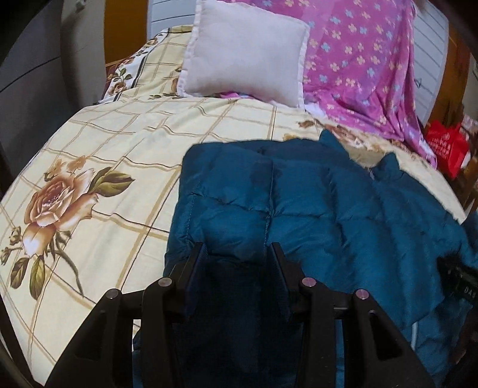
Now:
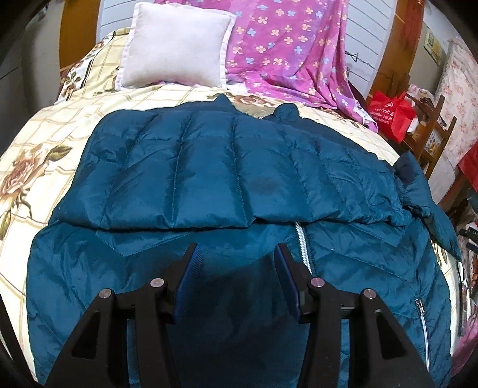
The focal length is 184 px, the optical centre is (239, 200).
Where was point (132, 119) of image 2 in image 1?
[250, 170]
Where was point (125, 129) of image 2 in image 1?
[251, 195]
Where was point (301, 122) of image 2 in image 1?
[404, 179]
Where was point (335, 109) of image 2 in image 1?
[403, 142]
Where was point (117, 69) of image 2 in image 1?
[178, 70]
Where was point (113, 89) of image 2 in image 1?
[175, 93]
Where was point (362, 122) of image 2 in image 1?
[425, 158]
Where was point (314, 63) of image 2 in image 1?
[383, 88]
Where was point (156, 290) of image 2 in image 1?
on the gripper
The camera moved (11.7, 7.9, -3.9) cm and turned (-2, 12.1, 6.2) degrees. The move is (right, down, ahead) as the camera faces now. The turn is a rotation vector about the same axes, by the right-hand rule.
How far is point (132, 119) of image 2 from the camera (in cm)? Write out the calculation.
In image 1: (250, 170)
Lens distortion: too large to triangulate
Depth by eye ≈ 20.4 cm
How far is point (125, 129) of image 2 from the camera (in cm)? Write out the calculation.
In image 1: (251, 195)
Lens distortion: too large to triangulate
Depth by eye ≈ 18.7 cm
